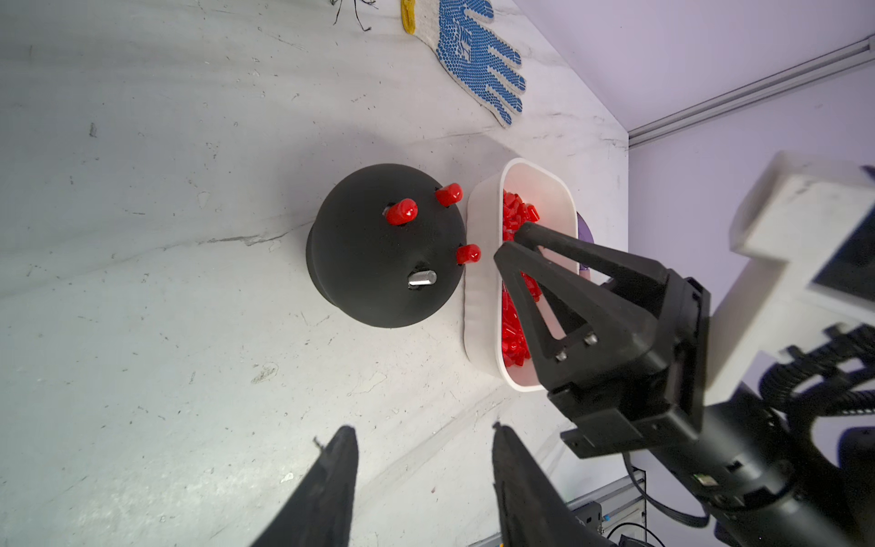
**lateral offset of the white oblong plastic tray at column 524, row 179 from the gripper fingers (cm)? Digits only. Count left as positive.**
-12.2

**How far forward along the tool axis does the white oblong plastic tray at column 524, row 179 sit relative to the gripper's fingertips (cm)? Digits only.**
34.3

